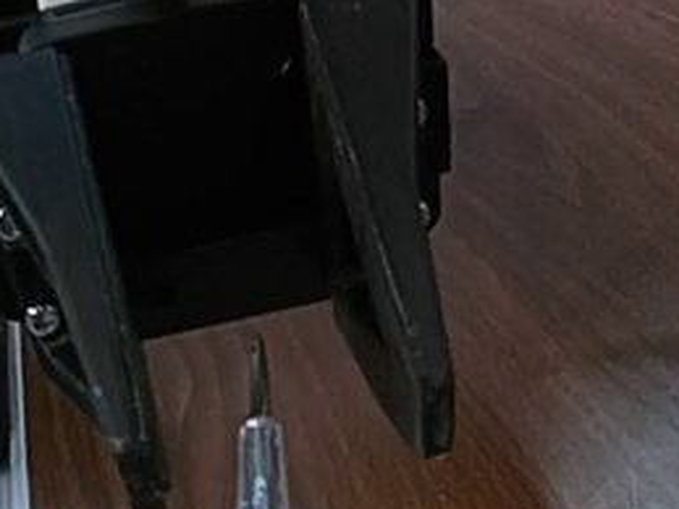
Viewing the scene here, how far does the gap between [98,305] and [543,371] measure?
0.672 feet

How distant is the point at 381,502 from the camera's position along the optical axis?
0.938 feet

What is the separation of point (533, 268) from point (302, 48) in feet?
0.62

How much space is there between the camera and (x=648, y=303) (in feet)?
0.93

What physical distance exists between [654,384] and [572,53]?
0.19 m

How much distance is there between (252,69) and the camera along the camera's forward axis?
15.7 centimetres

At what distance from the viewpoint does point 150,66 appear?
152 millimetres

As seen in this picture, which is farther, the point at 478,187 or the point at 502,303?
the point at 478,187

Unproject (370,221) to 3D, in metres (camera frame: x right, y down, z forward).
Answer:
(0.004, -0.004, 0.122)

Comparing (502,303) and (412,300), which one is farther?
(502,303)

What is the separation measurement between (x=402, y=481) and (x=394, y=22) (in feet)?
0.60

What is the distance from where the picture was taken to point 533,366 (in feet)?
0.96

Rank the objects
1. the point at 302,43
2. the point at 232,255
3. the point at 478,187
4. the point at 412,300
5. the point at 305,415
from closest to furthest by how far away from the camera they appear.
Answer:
the point at 412,300 < the point at 302,43 < the point at 232,255 < the point at 305,415 < the point at 478,187

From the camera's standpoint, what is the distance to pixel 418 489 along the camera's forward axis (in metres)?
0.28

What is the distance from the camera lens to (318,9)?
0.480ft

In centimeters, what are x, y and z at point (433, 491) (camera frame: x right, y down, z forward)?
(3.1, 7.6, 27.8)

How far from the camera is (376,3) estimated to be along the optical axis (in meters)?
0.15

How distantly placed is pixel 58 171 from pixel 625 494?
0.19 meters

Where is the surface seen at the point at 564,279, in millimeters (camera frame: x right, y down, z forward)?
(80, 9, 311)

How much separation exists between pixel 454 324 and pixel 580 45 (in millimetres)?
162

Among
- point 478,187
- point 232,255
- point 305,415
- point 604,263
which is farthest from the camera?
point 478,187

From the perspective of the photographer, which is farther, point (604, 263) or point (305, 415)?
point (305, 415)

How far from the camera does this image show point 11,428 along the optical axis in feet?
1.41
